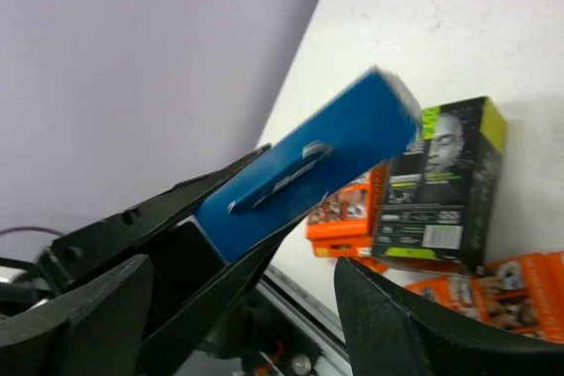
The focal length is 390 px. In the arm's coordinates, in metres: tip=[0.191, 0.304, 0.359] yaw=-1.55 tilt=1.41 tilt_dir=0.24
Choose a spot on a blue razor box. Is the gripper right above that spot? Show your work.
Blue razor box: at (368, 125)
Where the gripper would land: (546, 330)
Offset right in the image ≈ 0.044 m (measured parallel to the ground, though from here the point appears left of the landing spot)
Offset up in the image ≈ 0.051 m
Image right, in the arm's axes = (cos(yaw), sin(yaw)) = (cos(-1.55), sin(-1.55)) = (0.021, -1.000)
Image up, in the arm's axes = (-sin(yaw), cos(yaw)) = (1.000, 0.021)
Move = offset right × image right + offset up × image up = 0.044 × (0.021, -1.000) + 0.051 × (1.000, 0.021) = (0.052, -0.043) m
New position = tip + move = (0.191, 0.304) + (0.052, -0.043) = (0.243, 0.261) m
Distance to move = √(0.052² + (-0.043)²) = 0.067 m
Lined up (within 0.02 m)? 0.067 ≥ 0.02, so no
